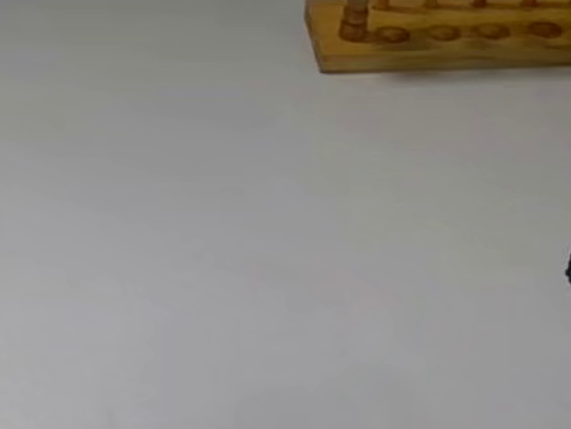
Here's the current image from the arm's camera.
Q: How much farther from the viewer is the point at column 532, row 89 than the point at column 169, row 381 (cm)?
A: Looks like 16.3 cm.
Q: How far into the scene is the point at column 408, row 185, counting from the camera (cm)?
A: That's 45.4 cm.
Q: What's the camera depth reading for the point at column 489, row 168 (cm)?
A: 46.7 cm from the camera.
